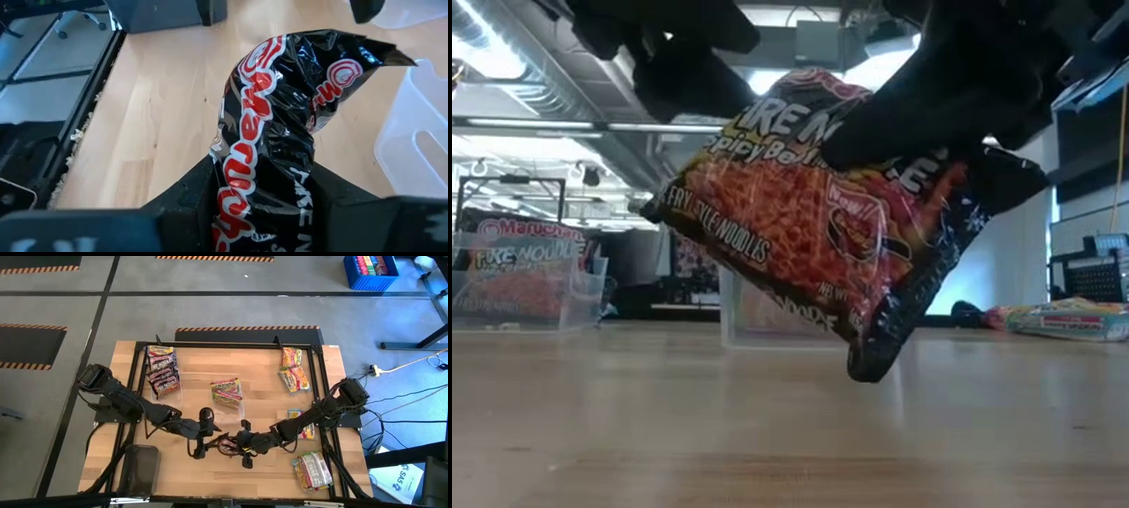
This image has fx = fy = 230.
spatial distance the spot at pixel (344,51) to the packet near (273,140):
3.9 centimetres.
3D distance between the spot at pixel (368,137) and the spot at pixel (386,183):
4.4 centimetres.
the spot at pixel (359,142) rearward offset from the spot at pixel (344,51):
12.8 centimetres.
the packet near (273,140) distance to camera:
7.6 centimetres.
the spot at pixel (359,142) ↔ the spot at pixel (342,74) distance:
15.5 centimetres.
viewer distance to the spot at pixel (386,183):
18.1 centimetres.
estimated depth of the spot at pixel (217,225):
7.5 centimetres.
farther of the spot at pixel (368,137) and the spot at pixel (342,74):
The spot at pixel (368,137).
